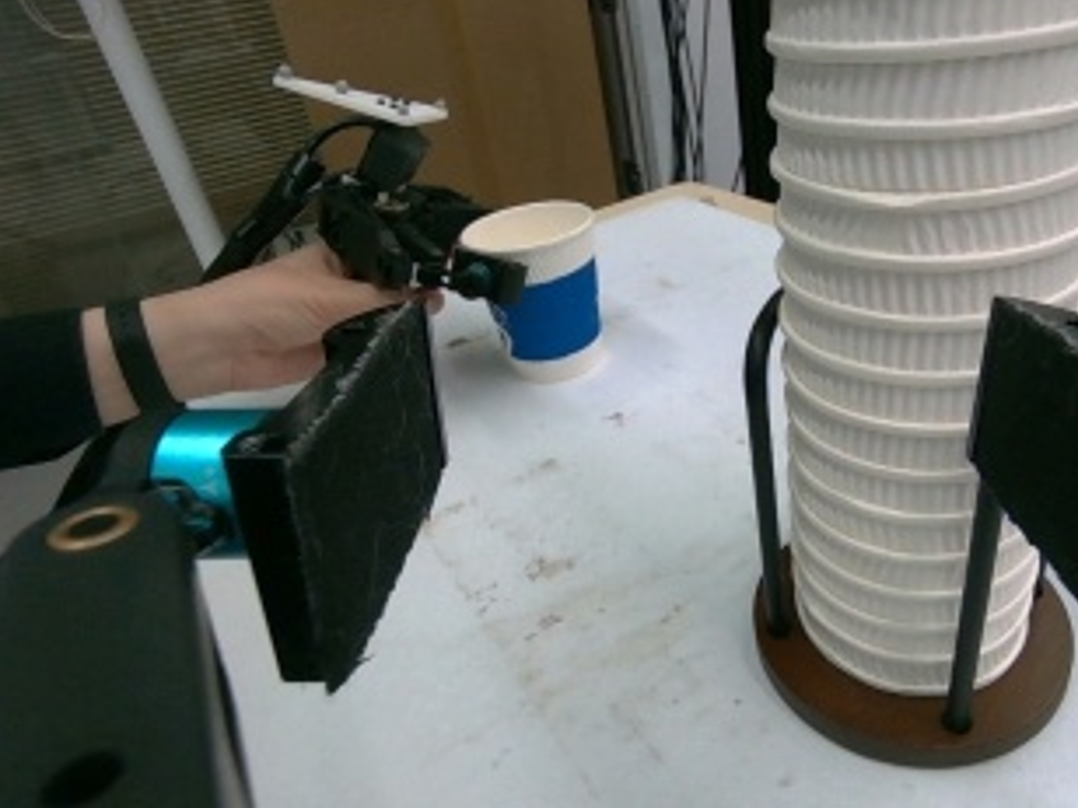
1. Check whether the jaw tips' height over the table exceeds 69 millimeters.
Yes.
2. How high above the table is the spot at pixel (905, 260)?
Roughly 158 millimeters.
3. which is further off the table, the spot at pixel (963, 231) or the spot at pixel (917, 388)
The spot at pixel (963, 231).
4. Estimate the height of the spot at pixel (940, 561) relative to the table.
Roughly 69 millimeters.
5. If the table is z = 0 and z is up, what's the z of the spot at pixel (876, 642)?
Roughly 32 millimeters.
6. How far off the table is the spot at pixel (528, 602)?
Roughly 0 millimeters.
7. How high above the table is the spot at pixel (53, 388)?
Roughly 69 millimeters.
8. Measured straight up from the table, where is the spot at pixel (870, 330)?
Roughly 139 millimeters.
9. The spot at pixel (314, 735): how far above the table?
Roughly 0 millimeters.
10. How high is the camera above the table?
Roughly 225 millimeters.
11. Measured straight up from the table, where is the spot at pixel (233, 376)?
Roughly 47 millimeters.
